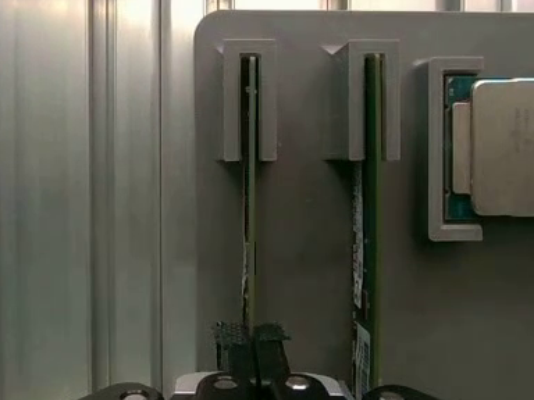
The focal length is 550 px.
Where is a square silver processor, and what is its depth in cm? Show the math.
Location: (529, 121)
Edge pixels: (531, 79), (531, 215)
Size in the image = 215 - 79 = 136 px
Real size ~ 4.3 cm
Depth = focal length * real size / size in the image = 550 * 4.3 / 136 = 17.4 cm
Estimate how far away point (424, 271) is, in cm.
18.3
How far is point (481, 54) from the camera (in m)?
0.183
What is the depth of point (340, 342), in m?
0.182
